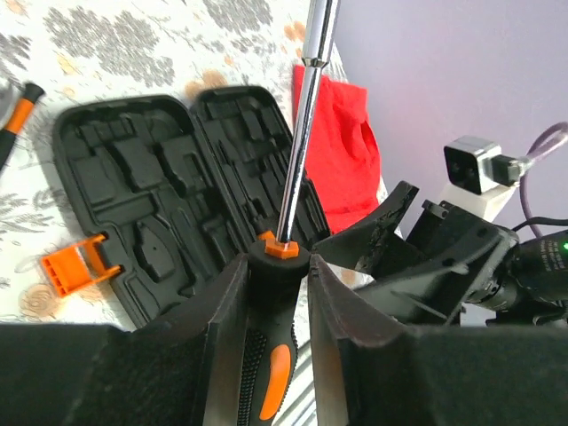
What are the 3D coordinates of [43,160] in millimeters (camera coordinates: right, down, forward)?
(-208, -49, 291)

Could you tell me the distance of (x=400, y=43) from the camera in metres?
0.70

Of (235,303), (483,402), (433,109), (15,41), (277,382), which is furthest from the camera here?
(433,109)

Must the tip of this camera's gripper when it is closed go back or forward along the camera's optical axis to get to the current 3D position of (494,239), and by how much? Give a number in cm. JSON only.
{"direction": "forward", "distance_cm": 8.8}

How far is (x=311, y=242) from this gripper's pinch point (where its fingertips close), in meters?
0.36

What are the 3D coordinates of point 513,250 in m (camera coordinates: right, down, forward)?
(0.198, 0.028, 0.297)

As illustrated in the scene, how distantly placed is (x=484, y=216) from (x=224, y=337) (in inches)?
10.60

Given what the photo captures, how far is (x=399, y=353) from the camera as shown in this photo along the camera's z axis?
38mm

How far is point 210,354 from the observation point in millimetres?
64

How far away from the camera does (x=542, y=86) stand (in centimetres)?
58.5

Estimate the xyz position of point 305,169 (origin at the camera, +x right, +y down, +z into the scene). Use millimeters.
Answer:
(28, -70, 501)

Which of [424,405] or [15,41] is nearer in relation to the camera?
[424,405]

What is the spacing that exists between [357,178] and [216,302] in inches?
21.87

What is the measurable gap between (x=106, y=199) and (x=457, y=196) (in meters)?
0.31

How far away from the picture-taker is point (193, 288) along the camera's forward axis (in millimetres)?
343

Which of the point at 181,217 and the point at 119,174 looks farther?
the point at 181,217

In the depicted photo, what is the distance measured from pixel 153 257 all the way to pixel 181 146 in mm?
120

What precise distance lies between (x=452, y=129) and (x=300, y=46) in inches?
13.41

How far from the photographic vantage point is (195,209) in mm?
383

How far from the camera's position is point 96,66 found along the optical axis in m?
0.34

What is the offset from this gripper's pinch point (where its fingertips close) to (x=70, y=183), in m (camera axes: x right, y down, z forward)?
(-0.170, -0.047, 0.125)

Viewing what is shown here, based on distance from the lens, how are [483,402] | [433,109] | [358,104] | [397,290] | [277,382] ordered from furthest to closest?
1. [433,109]
2. [358,104]
3. [397,290]
4. [277,382]
5. [483,402]

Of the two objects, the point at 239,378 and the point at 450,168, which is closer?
the point at 239,378

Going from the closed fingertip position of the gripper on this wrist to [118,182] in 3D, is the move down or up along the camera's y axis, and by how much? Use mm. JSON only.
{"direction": "up", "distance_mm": 51}

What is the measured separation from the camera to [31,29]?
308 millimetres

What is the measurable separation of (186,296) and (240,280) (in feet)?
0.83

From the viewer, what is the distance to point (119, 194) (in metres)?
0.32
